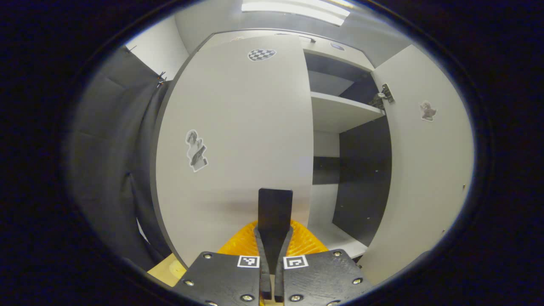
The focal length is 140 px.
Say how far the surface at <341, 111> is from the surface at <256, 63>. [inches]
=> 9.0 inches
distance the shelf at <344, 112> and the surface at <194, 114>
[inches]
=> 12.7 inches
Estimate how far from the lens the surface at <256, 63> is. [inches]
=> 8.1 inches
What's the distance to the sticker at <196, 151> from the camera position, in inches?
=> 7.3 inches
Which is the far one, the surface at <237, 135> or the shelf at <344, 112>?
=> the shelf at <344, 112>
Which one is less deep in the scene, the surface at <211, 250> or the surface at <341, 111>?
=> the surface at <211, 250>
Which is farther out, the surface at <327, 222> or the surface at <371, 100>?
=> the surface at <327, 222>
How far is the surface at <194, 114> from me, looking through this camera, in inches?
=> 7.5 inches
